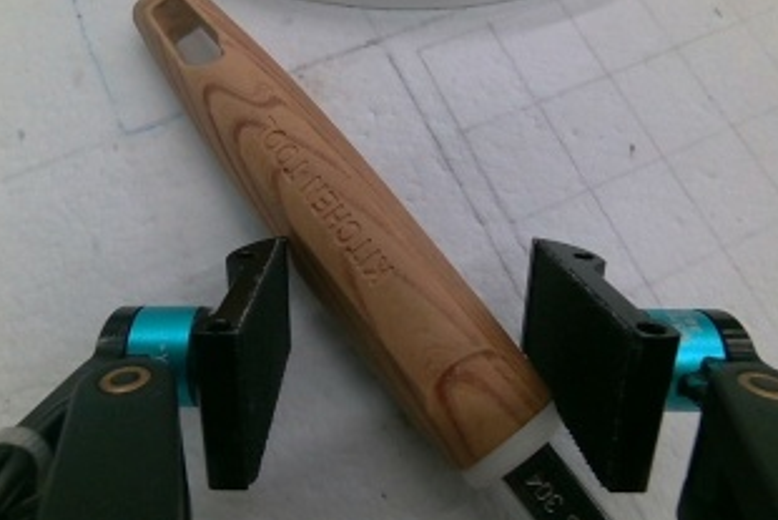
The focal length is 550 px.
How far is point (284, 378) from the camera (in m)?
0.11
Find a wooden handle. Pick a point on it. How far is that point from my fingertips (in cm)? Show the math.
Where the fingertips would meet: pixel (403, 292), depth ~ 11.4 cm
Wooden handle: pixel (450, 362), depth ~ 9.5 cm
Ahead = object depth - fingertip depth = 9.5 - 11.4 = -1.9 cm
Right of the fingertips ~ 0.7 cm
Down from the fingertips ~ 1.1 cm
Total distance = sqrt(ahead**2 + right**2 + down**2) = sqrt((-1.9)**2 + 0.7**2 + 1.1**2) = 2.3 cm
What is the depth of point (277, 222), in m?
0.11
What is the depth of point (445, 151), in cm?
12.1
